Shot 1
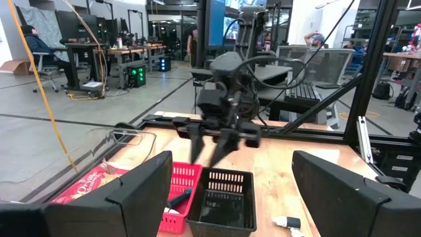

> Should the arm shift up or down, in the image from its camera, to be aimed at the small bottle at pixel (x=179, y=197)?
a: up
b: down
b
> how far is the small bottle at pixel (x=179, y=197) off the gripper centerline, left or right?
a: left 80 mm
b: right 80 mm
a
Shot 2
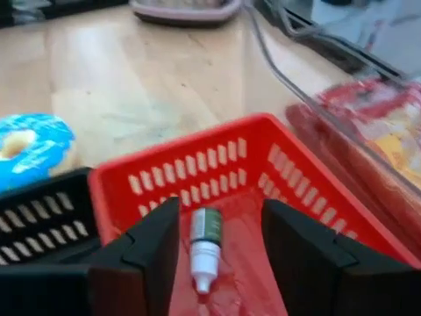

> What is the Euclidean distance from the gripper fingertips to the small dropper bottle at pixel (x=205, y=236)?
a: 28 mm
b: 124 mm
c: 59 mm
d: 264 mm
c
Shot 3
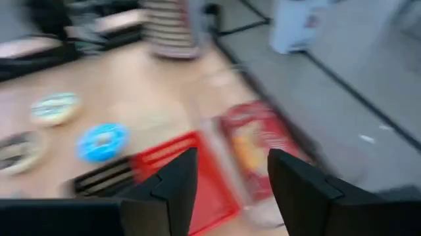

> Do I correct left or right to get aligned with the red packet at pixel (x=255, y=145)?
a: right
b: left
a
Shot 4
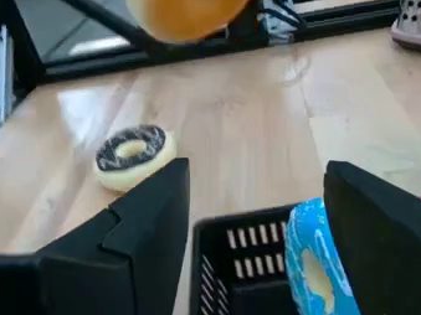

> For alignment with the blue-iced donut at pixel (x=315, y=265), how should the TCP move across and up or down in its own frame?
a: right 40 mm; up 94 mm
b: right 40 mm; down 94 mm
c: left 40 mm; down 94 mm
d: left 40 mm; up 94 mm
b
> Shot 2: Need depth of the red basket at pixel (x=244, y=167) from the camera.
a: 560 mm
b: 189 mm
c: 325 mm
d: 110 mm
b
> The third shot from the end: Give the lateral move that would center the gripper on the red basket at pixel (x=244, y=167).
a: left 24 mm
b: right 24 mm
b
